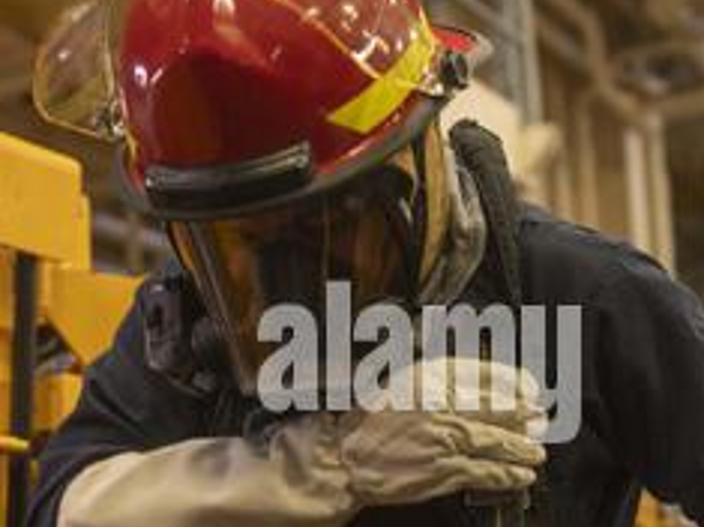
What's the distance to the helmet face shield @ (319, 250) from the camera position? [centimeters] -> 148.4cm
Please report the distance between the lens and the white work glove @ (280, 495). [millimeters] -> 1460mm
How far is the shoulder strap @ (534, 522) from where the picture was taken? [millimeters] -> 1552mm
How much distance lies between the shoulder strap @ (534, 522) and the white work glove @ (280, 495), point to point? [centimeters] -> 20.3cm
